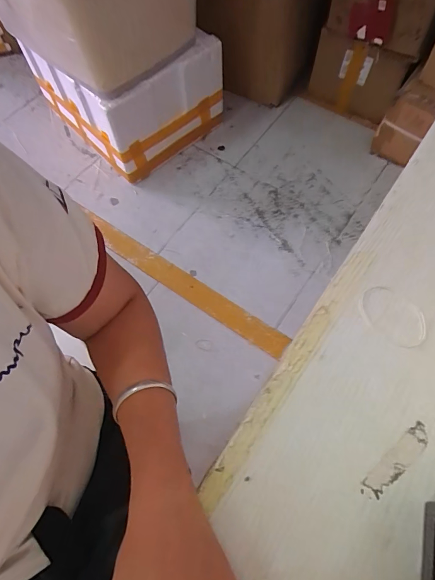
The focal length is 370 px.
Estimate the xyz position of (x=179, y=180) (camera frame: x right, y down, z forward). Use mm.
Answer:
(-137, -401, 1341)

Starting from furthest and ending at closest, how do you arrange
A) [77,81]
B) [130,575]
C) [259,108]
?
[259,108] > [77,81] > [130,575]

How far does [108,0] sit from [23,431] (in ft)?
3.438

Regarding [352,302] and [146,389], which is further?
[352,302]

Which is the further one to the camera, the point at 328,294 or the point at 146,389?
the point at 328,294

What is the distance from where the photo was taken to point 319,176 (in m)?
1.312

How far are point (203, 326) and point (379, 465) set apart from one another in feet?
2.754

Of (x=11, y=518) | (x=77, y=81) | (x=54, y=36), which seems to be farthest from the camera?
(x=77, y=81)

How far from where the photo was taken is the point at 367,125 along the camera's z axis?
142.4cm

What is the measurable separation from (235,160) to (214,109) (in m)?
0.229

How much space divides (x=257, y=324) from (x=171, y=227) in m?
0.461

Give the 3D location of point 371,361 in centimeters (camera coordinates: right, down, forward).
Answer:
(13.4, 6.3, 32.1)

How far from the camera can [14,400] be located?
245 mm

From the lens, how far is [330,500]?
0.912 feet

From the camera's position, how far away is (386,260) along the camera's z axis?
364 millimetres

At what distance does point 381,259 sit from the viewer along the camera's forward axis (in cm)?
36.5

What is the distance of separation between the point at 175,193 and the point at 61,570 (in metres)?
1.154

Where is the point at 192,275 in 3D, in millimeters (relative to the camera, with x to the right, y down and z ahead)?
(-80, -48, 1181)

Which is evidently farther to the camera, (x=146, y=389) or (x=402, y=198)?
(x=402, y=198)

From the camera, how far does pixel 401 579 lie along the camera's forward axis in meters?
0.255

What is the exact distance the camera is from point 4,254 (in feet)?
0.706

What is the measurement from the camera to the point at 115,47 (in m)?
1.007

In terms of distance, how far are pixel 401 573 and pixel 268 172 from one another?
4.005 feet
